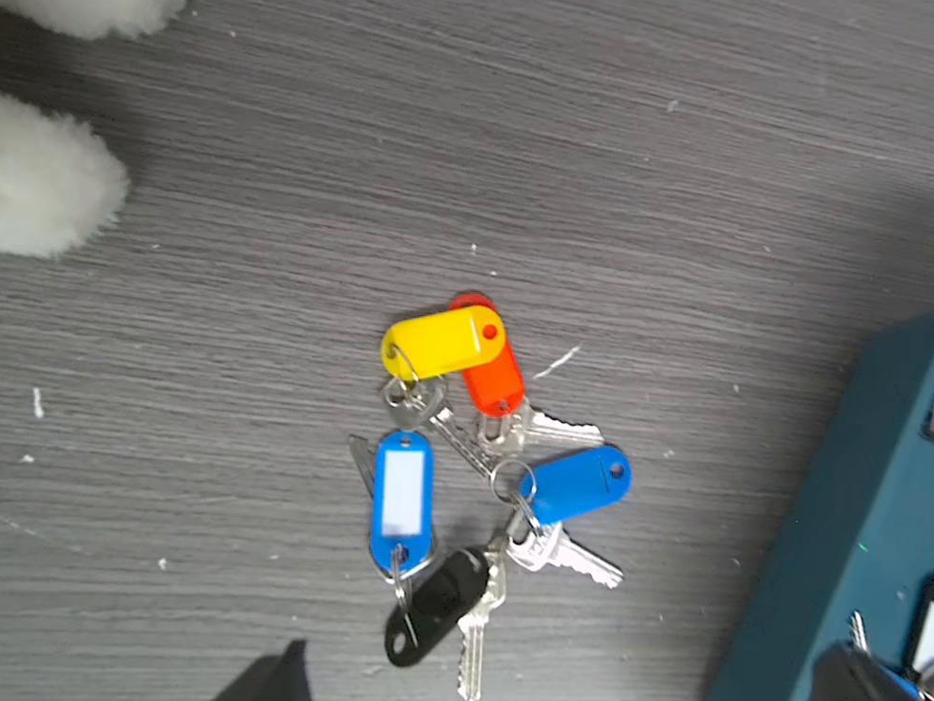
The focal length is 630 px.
<question>To narrow the gripper's gap from the yellow-tagged key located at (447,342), is a move to the left or to the right needed?
(1) left (2) right</question>
<answer>(1) left</answer>
<question>If the robot picked up the yellow-tagged key and carried it over to the blue tag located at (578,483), would it move up or down in the image?
(1) up (2) down</question>
<answer>(2) down</answer>
<question>From the camera's view, is my hand to the right of the blue tag?
(1) No (2) Yes</question>
<answer>(1) No</answer>
